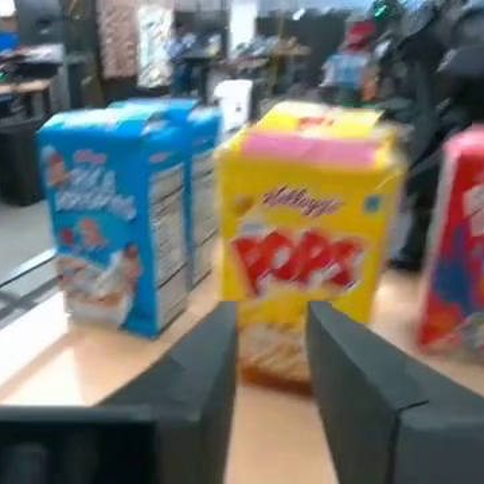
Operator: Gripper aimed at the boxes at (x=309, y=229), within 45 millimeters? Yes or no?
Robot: Yes.
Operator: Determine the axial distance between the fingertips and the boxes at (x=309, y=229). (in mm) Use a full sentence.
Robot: Along where the gripper points, the separation between its tips and the boxes at (x=309, y=229) is 86 millimeters.
